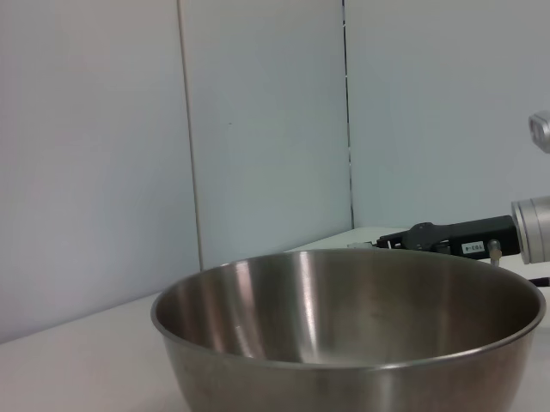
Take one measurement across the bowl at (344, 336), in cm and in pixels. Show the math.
Physical size ≈ 18.7 cm
Edges: (158, 330), (534, 330)
Apparent size = 534 - 158 = 376 px
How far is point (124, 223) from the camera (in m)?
0.61
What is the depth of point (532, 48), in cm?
75.2
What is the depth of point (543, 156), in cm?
76.6
